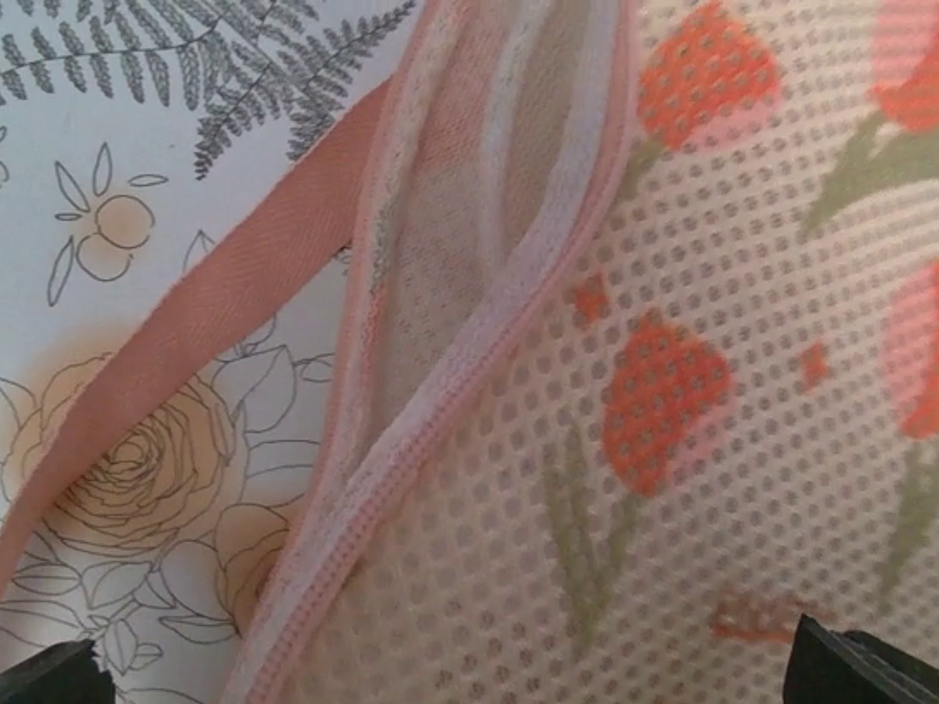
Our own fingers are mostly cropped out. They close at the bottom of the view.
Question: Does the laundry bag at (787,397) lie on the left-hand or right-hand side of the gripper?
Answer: Right.

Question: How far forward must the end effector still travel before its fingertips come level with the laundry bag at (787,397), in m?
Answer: 0.024 m.

